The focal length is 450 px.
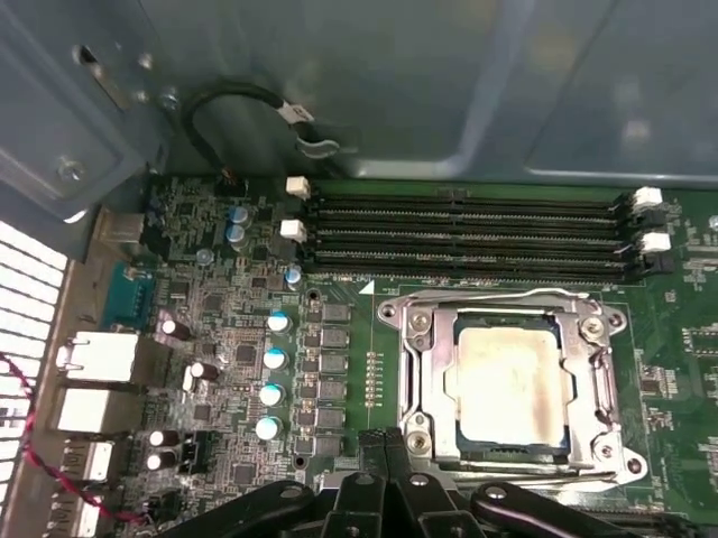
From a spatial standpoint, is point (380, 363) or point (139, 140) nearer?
point (139, 140)

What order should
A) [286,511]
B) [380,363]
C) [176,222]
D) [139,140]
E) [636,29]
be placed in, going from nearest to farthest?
[286,511], [636,29], [139,140], [380,363], [176,222]

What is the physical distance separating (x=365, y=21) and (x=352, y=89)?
0.095ft

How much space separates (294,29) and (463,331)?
122 millimetres

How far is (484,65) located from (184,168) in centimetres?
13.7

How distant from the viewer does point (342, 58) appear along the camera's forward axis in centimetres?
14.5

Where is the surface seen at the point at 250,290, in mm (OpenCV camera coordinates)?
(-46, 7, 192)

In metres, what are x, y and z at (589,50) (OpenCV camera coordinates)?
(0.071, -0.068, 0.134)

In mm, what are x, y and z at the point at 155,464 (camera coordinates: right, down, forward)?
(-72, 69, 159)

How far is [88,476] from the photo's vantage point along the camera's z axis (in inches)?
6.12

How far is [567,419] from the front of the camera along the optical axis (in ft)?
0.545

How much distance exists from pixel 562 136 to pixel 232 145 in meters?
0.133

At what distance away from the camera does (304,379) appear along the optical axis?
0.586ft

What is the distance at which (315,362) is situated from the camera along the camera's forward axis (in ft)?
0.590

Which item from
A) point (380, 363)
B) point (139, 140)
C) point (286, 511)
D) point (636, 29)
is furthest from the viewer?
point (380, 363)

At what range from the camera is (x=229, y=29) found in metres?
0.135

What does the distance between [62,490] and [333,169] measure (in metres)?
0.162

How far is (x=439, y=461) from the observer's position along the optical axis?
164 mm

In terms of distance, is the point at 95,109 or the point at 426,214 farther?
the point at 426,214

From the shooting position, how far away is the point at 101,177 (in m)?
0.145

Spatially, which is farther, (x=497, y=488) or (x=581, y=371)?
(x=581, y=371)

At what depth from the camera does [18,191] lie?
0.131 metres
